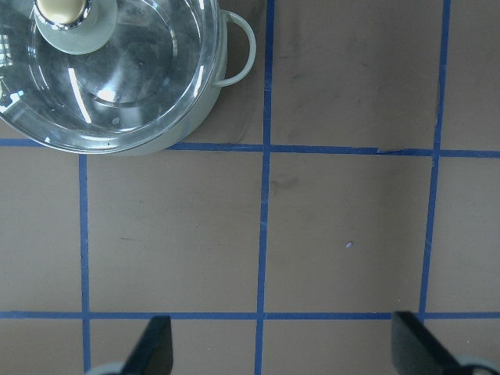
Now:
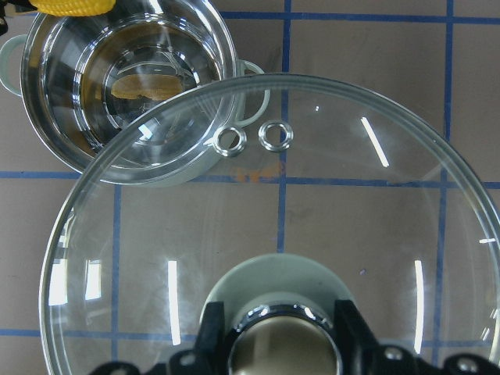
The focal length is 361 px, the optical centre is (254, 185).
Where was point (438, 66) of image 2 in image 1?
[435, 24]
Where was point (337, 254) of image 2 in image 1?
[323, 225]
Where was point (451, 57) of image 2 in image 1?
[448, 14]
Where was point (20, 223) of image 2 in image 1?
out of view
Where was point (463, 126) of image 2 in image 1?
[457, 91]
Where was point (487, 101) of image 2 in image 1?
[484, 63]
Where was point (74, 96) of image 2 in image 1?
[26, 48]
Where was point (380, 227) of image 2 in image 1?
[368, 197]
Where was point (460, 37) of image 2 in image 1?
out of view
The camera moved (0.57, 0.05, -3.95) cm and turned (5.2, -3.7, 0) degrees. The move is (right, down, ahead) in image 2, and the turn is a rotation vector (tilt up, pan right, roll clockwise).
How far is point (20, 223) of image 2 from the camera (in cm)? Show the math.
Same point in image 1: out of view, so can't triangulate
Estimated depth ≈ 53.1 cm
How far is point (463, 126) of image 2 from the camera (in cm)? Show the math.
Same point in image 1: (457, 91)
Lens distortion: small
Corrected for the turn = (457, 91) rotated by (-5.2, 3.7, 0) degrees = (484, 122)
Parallax in x = 484 - 463 = 21 px
Pixels from centre = 484 - 254 = 230 px
Depth = (focal length · move right - pixels from centre · move ahead) / parallax = (361 · 0.57 - 230 · (-3.95)) / 21 = (205.77 - (-908.5)) / 21 = 1114.27 / 21 = 53.1 cm
